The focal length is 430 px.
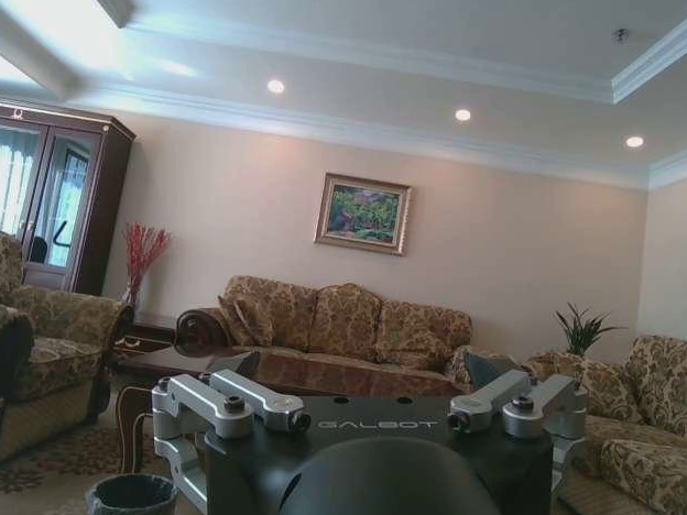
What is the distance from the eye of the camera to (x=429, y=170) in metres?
3.903

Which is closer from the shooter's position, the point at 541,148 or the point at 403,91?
the point at 403,91

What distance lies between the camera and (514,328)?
3732 mm

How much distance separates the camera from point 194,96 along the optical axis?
3861 millimetres

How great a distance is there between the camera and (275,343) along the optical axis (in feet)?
10.923

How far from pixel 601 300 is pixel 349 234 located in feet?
7.535

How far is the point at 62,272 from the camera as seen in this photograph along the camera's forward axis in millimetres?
3345

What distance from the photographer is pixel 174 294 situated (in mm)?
3726

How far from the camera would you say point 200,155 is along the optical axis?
12.697 feet

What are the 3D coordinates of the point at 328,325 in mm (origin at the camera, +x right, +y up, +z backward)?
(-118, -539, -3430)

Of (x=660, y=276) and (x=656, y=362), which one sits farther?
(x=660, y=276)

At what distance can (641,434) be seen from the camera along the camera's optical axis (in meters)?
2.019

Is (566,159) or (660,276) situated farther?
(566,159)

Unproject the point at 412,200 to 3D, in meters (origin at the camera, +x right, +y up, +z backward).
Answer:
(0.615, 0.507, -3.866)

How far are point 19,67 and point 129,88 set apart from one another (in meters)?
0.804

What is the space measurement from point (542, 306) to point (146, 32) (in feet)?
12.405

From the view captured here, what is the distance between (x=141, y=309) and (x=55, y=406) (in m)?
1.793
